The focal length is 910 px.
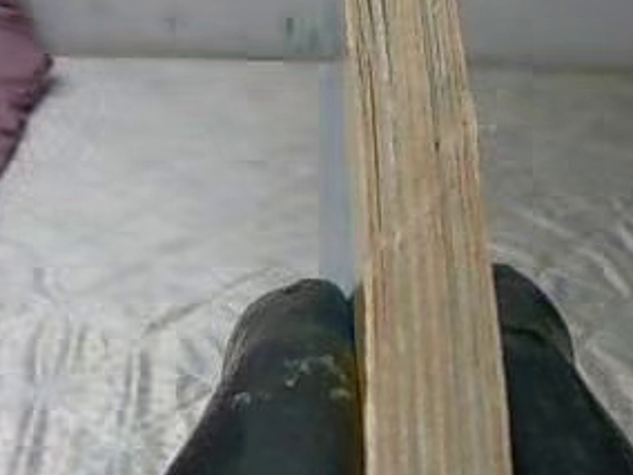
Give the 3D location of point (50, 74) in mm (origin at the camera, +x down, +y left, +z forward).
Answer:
(-242, 399, 1375)

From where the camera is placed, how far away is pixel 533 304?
8.5 centimetres

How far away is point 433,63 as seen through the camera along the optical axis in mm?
83

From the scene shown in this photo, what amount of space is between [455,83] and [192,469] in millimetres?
41

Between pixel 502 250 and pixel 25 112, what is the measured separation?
2.169 feet

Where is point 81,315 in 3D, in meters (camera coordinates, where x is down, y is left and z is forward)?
(0.072, 0.216, 0.835)

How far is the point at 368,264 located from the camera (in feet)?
0.232

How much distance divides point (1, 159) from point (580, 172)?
2.371 feet

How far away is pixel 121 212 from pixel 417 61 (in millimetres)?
956

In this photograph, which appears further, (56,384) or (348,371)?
(56,384)

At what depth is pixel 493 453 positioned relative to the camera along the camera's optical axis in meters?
0.064

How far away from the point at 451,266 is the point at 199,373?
2.353ft

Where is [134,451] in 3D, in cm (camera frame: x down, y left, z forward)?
(16.2, 13.7, 68.4)

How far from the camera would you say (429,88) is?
0.081 metres

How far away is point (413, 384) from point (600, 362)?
0.792m

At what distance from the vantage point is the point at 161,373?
0.767 meters

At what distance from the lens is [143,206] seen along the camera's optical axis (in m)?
1.026

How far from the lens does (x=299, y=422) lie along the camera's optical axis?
0.223 ft

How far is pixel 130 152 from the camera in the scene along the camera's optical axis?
115.3 centimetres
